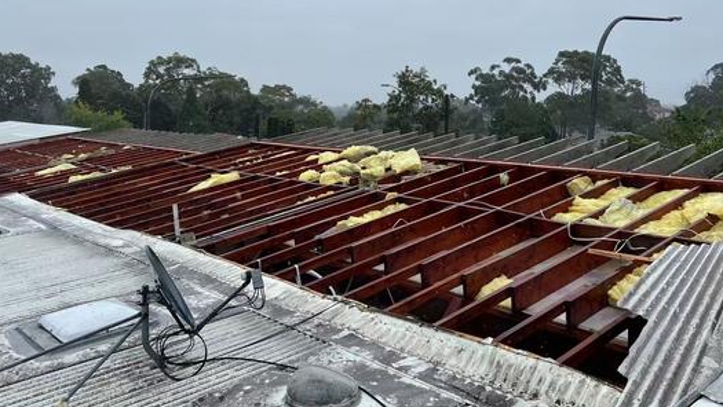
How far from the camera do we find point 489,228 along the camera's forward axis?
7.22 meters

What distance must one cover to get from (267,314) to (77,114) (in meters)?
49.4

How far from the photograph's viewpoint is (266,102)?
6446cm

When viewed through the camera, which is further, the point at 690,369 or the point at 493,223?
the point at 493,223

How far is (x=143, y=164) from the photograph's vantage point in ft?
45.9

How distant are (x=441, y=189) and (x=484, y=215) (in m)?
1.73

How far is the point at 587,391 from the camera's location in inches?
140

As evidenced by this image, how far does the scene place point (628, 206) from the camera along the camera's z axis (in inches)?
276

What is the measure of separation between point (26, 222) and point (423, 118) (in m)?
28.3

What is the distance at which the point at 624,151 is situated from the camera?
11.1 meters

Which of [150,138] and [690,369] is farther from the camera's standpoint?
[150,138]

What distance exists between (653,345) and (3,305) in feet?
16.8

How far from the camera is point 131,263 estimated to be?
690 centimetres

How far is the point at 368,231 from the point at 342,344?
8.98 feet

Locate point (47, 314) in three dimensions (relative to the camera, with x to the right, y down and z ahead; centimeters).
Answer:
(-255, 90, 540)

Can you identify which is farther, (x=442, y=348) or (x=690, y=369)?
(x=442, y=348)

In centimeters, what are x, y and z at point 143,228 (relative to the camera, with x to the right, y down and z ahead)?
(-282, 33, 861)

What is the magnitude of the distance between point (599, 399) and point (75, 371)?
10.5 ft

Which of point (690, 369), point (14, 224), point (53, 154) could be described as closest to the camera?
point (690, 369)

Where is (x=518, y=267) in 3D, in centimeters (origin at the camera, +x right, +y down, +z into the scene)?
(138, 56, 585)

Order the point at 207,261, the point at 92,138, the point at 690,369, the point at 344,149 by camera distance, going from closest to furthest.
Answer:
the point at 690,369 < the point at 207,261 < the point at 344,149 < the point at 92,138

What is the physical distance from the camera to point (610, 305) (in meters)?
5.11

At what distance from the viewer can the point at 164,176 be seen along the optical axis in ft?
39.7
